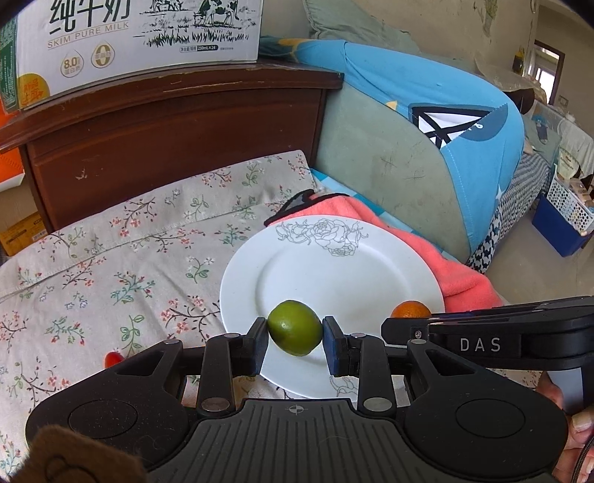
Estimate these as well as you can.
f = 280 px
**Question:** For an arm entering from the right edge of the camera's view, which of the green fruit at (293, 326) or the small orange at (411, 309) is first in line?
**Answer:** the small orange

**Question:** In the camera image, is it false that the green fruit at (293, 326) isn't on the small orange at (411, 309)'s left?
**Answer:** yes

